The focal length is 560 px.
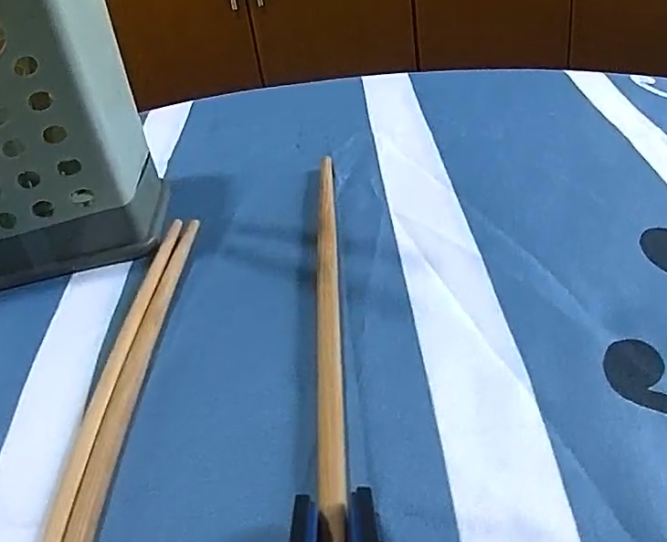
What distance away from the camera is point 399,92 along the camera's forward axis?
1.012 feet

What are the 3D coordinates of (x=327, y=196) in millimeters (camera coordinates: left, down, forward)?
(2, -30, 223)

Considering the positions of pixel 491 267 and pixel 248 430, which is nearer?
pixel 248 430

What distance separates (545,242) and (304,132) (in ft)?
0.448

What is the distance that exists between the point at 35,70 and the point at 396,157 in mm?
155

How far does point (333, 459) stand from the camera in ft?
0.432

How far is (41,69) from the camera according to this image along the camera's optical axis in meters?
0.161

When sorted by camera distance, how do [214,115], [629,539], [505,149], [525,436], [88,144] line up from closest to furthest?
[629,539]
[525,436]
[88,144]
[505,149]
[214,115]

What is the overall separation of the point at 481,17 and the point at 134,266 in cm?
129.0

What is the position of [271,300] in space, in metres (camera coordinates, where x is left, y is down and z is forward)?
(0.020, 0.009, 0.184)

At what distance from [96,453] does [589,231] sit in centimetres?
18.5

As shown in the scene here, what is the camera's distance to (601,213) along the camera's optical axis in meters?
0.207

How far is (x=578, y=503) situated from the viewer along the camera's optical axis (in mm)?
117

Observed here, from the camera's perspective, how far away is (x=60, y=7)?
15.1cm

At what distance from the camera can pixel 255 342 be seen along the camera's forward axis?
0.561 ft

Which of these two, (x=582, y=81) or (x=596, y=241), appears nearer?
(x=596, y=241)

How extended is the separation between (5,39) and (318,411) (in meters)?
0.155

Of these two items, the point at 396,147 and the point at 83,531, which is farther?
the point at 396,147

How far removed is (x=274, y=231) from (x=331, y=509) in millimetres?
119

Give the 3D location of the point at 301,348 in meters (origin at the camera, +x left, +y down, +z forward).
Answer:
(0.010, 0.023, 0.166)

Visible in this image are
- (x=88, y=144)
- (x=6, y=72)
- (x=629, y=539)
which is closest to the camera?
(x=629, y=539)

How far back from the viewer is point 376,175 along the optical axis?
23.9 centimetres

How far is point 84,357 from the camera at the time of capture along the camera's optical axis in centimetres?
17.5
